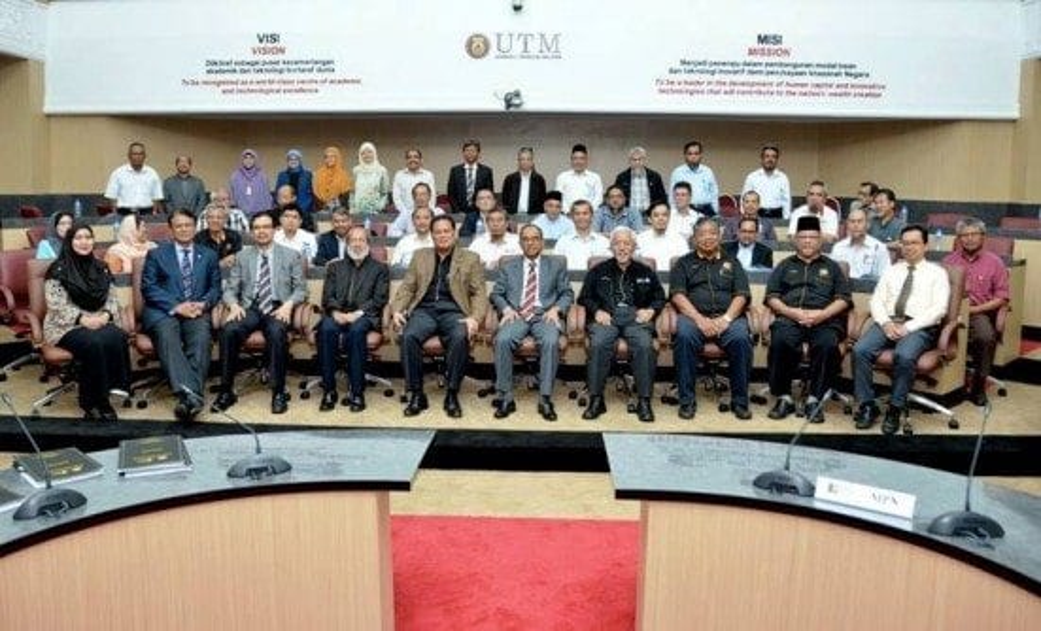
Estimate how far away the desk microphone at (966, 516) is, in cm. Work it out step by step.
Edges: (990, 401), (1003, 538)
Real size parallel to the image plane ~ 29.8 cm
Size in the image = sqrt((1003 - 990)**2 + (538 - 401)**2) = 138 px
Focal length ~ 920 px
Depth = focal length * real size / size in the image = 920 * 29.8 / 138 = 198.7 cm
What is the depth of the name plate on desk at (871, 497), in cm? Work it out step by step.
Edges: (814, 487), (915, 508)
Real size parallel to the image plane ~ 23.9 cm
Size in the image = sqrt((915 - 814)**2 + (508 - 487)**2) = 103 px
Depth = focal length * real size / size in the image = 920 * 23.9 / 103 = 213.5 cm
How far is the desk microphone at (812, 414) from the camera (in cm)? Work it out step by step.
Edges: (827, 390), (807, 497)
Real size parallel to the image plane ~ 26.5 cm
Size in the image = sqrt((827 - 807)**2 + (497 - 390)**2) = 109 px
Depth = focal length * real size / size in the image = 920 * 26.5 / 109 = 223.7 cm
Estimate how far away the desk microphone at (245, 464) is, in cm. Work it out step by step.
Edges: (184, 389), (278, 475)
Real size parallel to the image plane ~ 32.5 cm
Size in the image = sqrt((278 - 184)**2 + (475 - 389)**2) = 127 px
Depth = focal length * real size / size in the image = 920 * 32.5 / 127 = 235.4 cm
